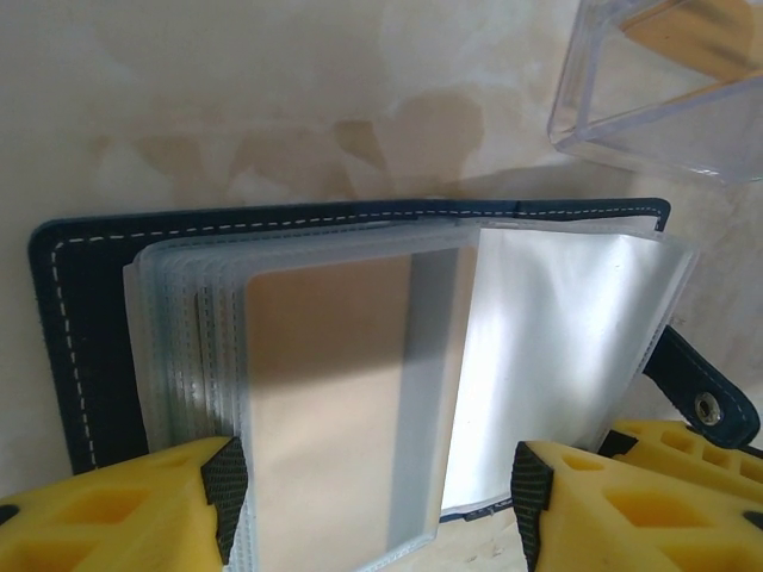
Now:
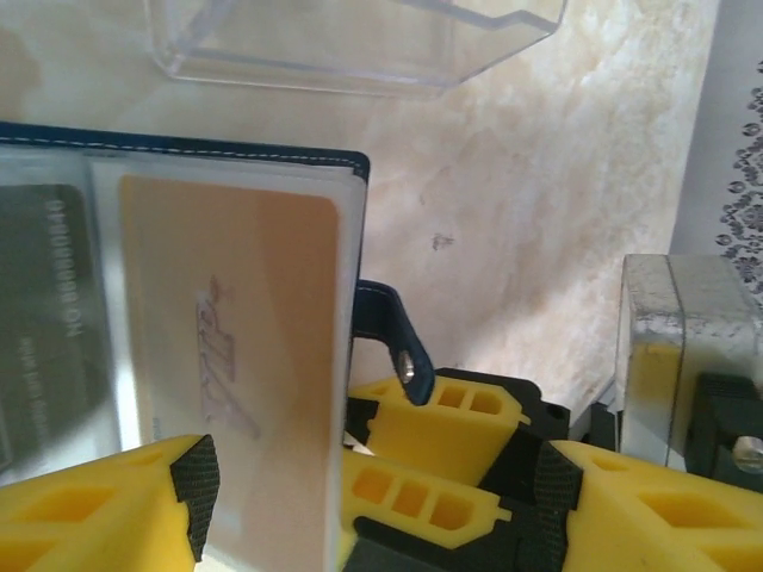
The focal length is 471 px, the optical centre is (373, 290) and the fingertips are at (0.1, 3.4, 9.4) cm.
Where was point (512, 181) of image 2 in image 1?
[749, 275]
